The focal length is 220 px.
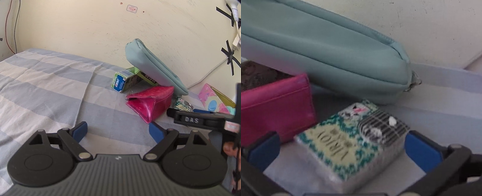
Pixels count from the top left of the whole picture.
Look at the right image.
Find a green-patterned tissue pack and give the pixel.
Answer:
(352, 145)

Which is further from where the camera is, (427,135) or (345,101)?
(345,101)

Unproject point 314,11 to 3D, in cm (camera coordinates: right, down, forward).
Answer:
(-5.1, -9.5, 22.3)

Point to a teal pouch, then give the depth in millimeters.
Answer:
(311, 49), 176 millimeters

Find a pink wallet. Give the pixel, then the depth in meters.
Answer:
(255, 113), 0.147 meters

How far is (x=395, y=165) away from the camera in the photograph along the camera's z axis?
6.36 inches

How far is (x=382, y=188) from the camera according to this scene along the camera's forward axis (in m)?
0.145

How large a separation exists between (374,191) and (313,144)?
5.4 cm

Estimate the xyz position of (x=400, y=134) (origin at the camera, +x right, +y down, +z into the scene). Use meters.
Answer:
(0.029, 0.027, 0.160)

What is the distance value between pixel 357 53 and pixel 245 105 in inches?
4.31

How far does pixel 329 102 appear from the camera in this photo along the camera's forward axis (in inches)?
8.75

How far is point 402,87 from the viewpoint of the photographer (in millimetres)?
198

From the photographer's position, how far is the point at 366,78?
0.185m

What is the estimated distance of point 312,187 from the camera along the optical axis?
14.1 cm

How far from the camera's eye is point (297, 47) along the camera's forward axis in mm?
171

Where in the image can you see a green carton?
[244,72]

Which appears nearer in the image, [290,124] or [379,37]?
[290,124]

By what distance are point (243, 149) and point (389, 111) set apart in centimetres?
15.5

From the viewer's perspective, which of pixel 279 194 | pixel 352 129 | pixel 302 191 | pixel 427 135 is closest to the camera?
pixel 279 194

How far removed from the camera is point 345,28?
228 millimetres
